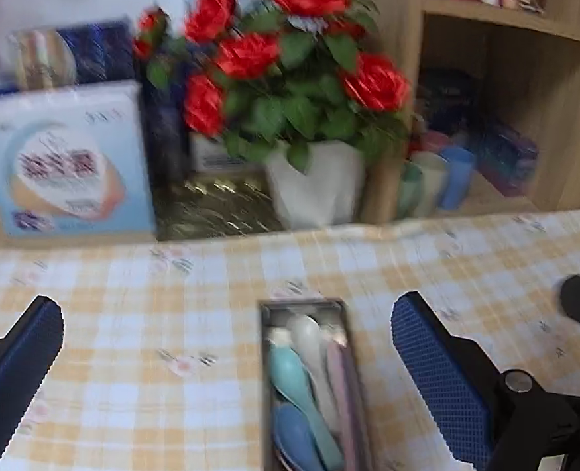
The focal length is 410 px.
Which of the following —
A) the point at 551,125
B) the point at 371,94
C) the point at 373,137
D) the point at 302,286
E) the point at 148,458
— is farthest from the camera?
the point at 551,125

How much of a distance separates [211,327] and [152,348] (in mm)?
73

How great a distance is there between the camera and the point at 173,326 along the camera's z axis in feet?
1.512

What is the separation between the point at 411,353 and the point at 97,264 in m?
0.521

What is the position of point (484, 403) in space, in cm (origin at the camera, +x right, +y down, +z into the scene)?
(4.1, 3.6, 7.4)

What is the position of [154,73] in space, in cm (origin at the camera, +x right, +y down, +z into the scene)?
(-16.7, -20.2, 46.1)

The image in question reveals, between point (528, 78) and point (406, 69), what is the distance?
1.511ft

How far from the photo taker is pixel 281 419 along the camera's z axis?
351mm

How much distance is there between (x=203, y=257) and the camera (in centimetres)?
56.6

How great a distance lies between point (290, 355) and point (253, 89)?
292 millimetres

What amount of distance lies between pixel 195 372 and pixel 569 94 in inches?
30.85

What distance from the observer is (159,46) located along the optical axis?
482 millimetres

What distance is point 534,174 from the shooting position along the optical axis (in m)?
0.760

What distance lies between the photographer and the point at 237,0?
1.337ft

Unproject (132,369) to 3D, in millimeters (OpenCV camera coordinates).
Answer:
(-165, 151, 404)

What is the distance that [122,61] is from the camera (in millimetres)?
568

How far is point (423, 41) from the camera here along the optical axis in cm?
79.4

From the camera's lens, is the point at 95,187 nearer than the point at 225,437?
No

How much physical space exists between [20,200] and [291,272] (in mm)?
446

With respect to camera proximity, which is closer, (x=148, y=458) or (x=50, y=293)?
(x=148, y=458)

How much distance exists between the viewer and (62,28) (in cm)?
51.5

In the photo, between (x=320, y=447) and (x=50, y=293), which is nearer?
(x=320, y=447)

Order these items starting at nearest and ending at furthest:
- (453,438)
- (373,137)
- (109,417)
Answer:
(453,438) → (109,417) → (373,137)
